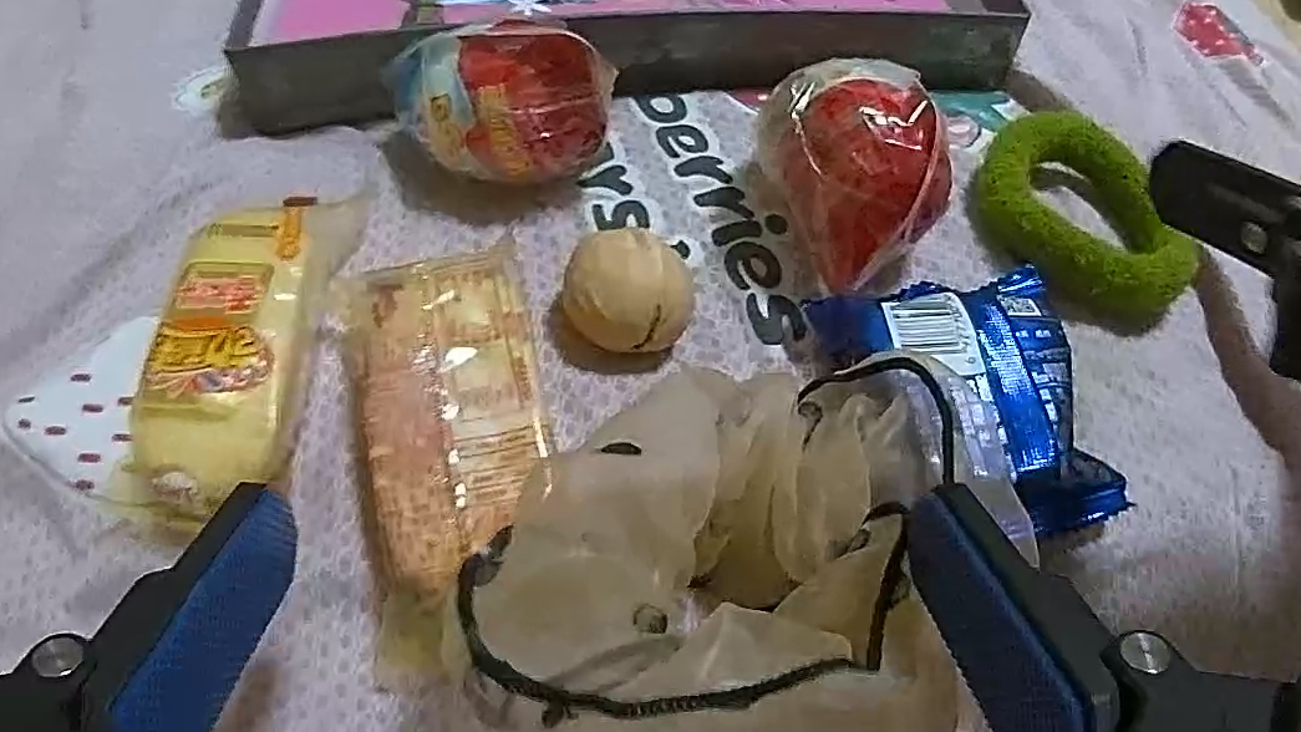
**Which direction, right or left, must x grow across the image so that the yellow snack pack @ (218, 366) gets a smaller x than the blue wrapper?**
right

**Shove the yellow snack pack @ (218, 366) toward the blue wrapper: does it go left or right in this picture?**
right

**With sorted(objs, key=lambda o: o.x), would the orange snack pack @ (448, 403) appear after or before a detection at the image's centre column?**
before

